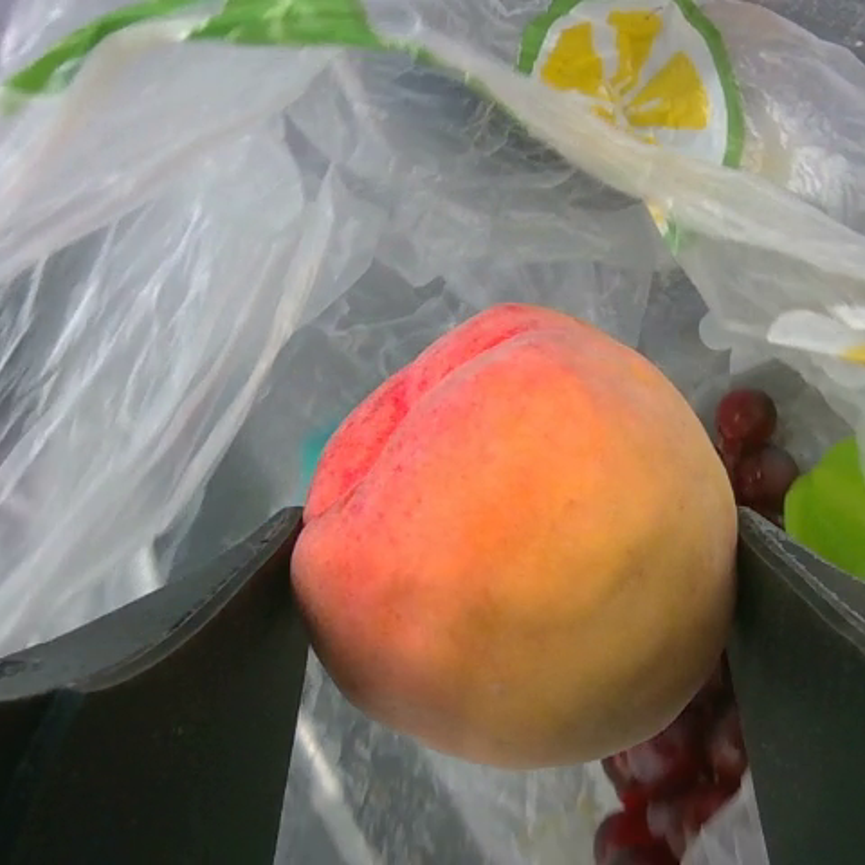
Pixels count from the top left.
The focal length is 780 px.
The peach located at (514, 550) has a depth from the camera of 4.1 in.
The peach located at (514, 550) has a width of 2.7 in.
